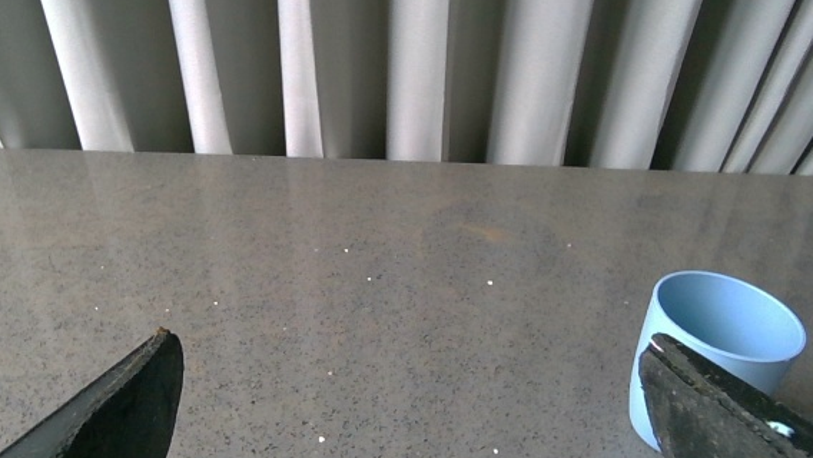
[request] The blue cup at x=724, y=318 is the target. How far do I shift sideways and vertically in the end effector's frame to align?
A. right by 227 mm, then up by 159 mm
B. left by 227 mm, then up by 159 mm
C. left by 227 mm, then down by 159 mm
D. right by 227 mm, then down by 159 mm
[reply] D. right by 227 mm, then down by 159 mm
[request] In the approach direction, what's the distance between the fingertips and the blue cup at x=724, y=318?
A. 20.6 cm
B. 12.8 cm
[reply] A. 20.6 cm
